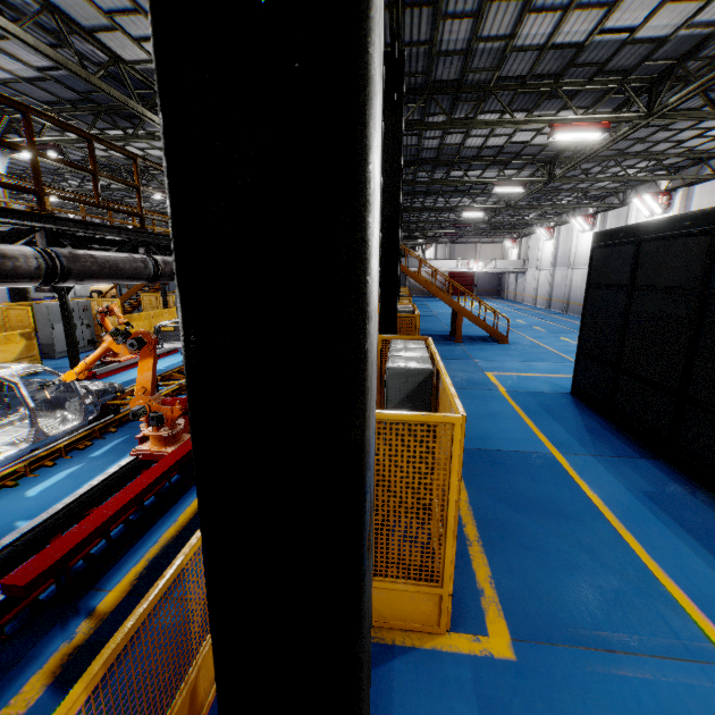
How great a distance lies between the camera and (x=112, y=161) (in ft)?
63.0

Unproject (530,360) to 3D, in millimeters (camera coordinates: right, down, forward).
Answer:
(7101, 99, 14912)

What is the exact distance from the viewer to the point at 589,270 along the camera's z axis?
994 cm

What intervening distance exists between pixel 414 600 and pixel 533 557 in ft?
6.26

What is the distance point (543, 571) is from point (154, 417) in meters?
6.05

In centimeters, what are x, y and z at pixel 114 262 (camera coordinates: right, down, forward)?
(-372, -146, 554)

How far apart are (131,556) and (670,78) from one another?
1646cm

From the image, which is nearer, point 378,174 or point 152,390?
point 378,174

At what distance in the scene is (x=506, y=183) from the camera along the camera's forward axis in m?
18.5

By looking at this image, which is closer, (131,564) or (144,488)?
(131,564)

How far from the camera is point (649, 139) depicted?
15669 millimetres

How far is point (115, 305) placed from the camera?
488 inches

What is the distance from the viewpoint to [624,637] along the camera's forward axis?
354 cm

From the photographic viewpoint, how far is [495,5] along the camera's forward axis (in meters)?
7.92

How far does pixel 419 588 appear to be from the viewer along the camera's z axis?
347 cm

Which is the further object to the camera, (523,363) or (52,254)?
(523,363)

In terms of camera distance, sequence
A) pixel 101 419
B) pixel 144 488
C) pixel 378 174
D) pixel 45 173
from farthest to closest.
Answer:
1. pixel 45 173
2. pixel 101 419
3. pixel 144 488
4. pixel 378 174

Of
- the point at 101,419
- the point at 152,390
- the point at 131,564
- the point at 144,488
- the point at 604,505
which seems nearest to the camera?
the point at 131,564

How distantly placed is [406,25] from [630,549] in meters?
11.3

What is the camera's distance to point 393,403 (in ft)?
16.3

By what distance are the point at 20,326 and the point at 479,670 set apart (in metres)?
16.2

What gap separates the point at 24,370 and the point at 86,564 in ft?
12.2

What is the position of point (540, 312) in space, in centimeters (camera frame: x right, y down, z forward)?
(1706, -421, 3380)
